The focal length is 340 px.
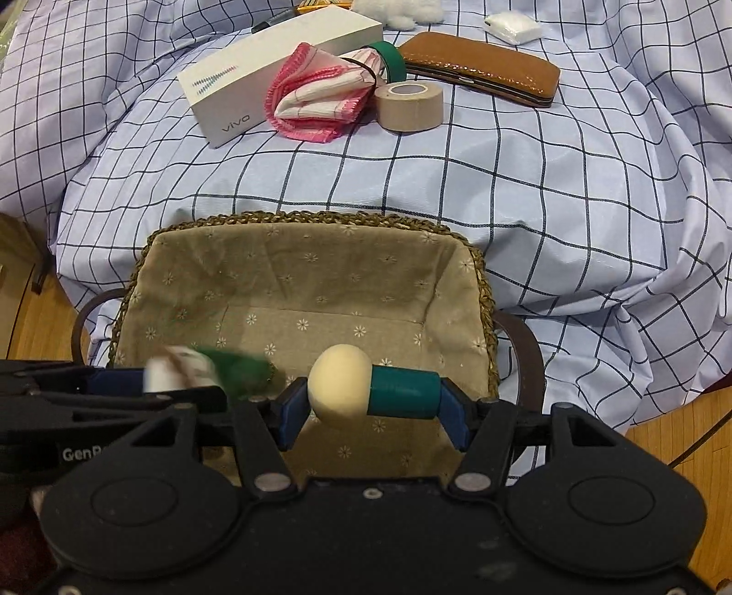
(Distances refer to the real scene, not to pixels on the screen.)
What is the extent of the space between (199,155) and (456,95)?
22.3cm

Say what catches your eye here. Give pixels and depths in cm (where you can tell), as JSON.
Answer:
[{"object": "white box", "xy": [269, 74]}, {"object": "white fluffy toy", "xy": [398, 9], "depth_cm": 29.2}, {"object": "tape roll", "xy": [409, 105], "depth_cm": 19.7}, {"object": "brown case", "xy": [481, 68], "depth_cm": 23.2}, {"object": "small white packet", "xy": [512, 27], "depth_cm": 27.1}, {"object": "cream-and-teal mushroom toy", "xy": [366, 393], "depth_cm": 12.4}]

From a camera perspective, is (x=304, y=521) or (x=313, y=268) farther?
(x=313, y=268)

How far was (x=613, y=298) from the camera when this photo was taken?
195 millimetres

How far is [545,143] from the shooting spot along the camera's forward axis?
20.4cm

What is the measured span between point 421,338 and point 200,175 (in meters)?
0.209

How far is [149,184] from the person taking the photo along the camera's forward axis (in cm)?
24.7

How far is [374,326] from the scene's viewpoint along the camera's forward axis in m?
0.243

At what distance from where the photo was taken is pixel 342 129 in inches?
8.75

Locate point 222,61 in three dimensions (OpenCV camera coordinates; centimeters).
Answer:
(-13.7, -21.6, 22.7)

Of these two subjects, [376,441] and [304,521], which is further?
[376,441]

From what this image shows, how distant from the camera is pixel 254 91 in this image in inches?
8.91

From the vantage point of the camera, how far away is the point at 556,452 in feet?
0.211

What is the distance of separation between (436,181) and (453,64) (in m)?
0.139

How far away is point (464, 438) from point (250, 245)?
0.179 metres

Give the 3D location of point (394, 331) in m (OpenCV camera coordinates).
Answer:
(0.014, 0.020, 0.241)

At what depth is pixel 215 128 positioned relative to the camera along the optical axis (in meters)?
0.233

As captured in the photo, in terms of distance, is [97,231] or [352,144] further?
[97,231]
